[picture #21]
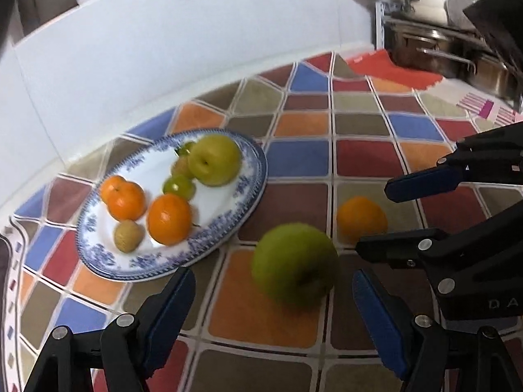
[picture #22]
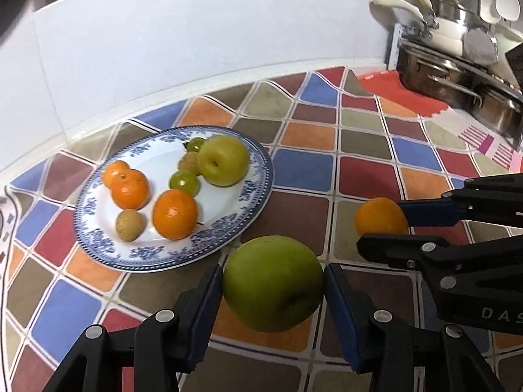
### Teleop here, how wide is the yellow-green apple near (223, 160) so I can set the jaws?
0.052 m

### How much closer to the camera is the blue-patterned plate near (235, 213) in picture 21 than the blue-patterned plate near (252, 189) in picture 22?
0.034 m

